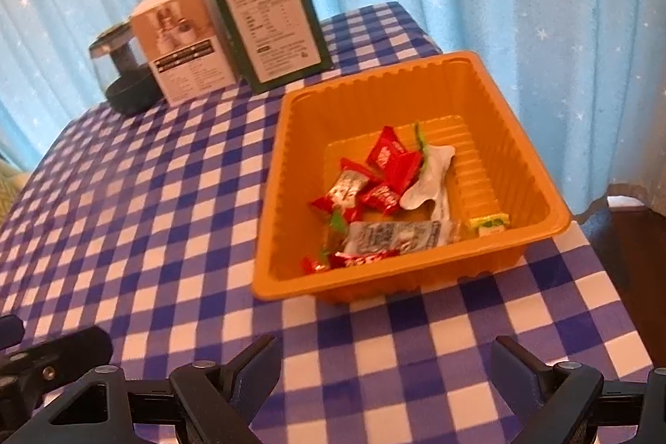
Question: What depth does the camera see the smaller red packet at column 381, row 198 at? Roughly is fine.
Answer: 15 inches

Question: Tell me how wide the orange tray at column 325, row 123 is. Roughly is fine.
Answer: 8 inches

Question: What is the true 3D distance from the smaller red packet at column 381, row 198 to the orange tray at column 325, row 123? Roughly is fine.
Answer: 6 inches

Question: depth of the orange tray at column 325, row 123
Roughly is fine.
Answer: 19 inches

